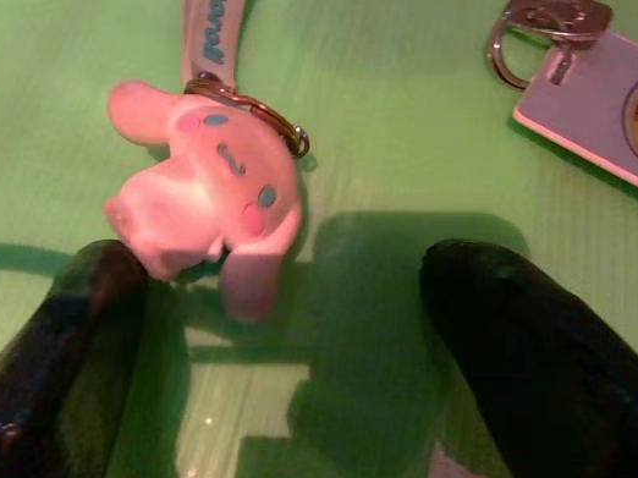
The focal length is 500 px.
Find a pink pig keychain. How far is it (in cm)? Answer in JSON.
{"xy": [224, 192], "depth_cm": 9.4}
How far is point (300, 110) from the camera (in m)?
0.127
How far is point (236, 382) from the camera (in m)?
0.099
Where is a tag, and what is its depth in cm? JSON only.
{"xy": [593, 113], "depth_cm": 11.8}
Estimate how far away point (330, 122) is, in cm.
12.6
